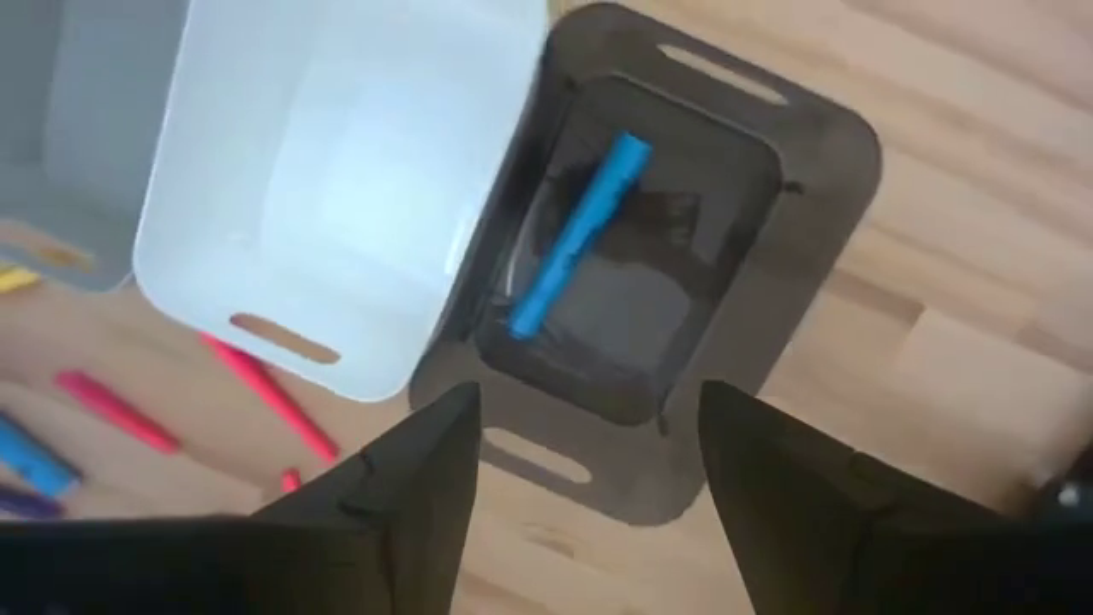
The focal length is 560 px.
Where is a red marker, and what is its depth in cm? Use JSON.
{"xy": [99, 400], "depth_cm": 35.9}
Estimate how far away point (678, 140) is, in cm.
28.9
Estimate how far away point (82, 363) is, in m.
0.362
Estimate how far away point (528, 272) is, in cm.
31.5
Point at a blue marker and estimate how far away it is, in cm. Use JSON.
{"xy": [627, 156], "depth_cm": 28.3}
